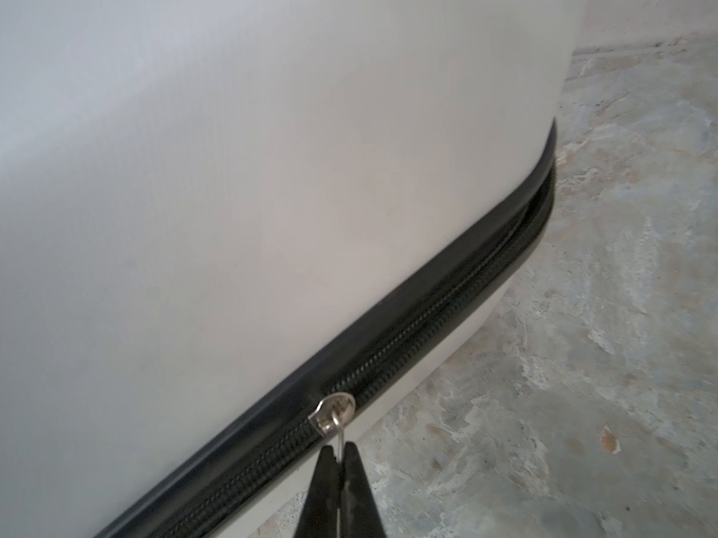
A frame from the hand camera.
The spot at (x=667, y=52) is how far from the camera? -> 0.288 m.
I'd like the distance from the camera to the spot at (x=505, y=458). -> 0.172 m.
Can you tell how far the spot at (x=689, y=321) is from the camera? -> 0.187 m.
